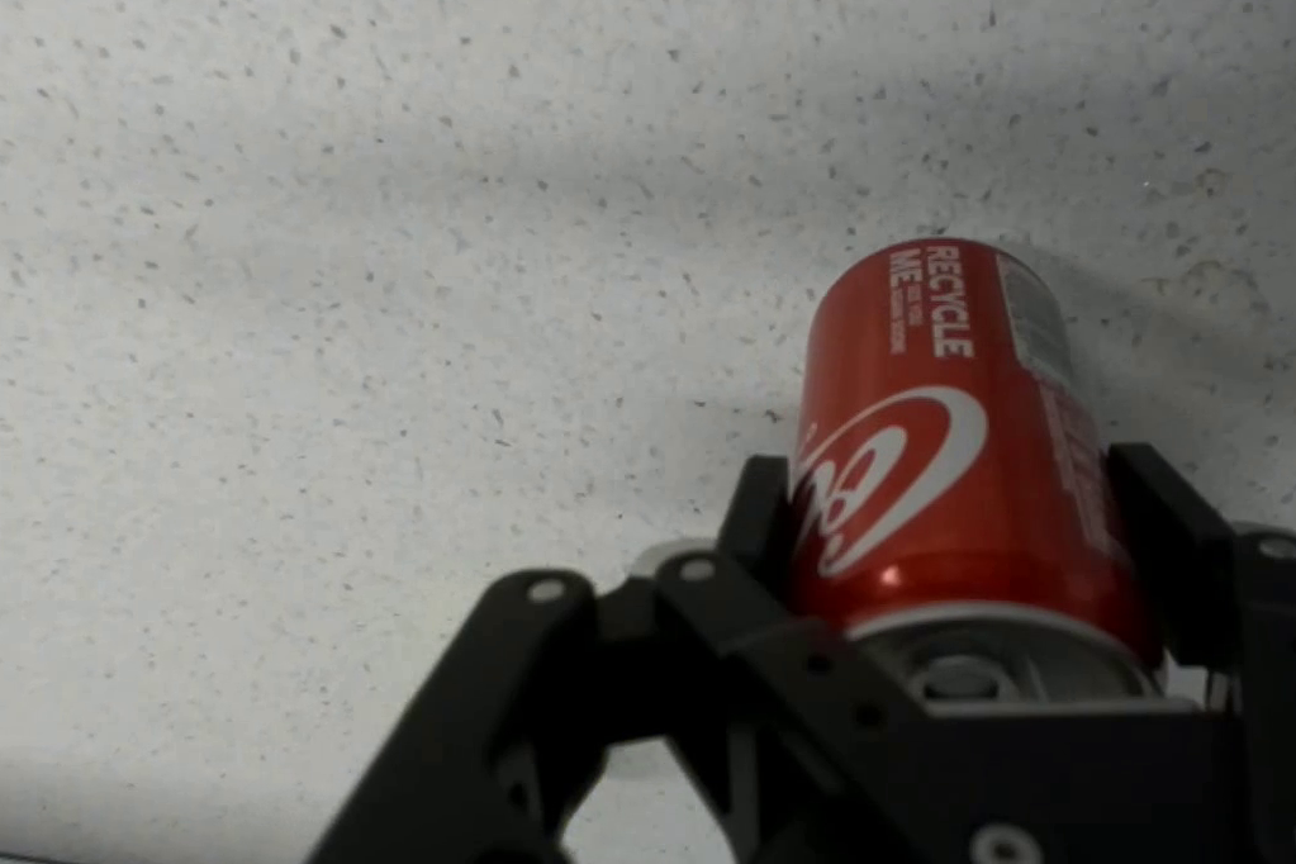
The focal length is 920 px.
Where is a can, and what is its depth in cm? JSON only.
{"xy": [960, 564], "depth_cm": 12.4}
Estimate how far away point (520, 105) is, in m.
0.205
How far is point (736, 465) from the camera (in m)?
0.251
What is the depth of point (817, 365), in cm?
17.9
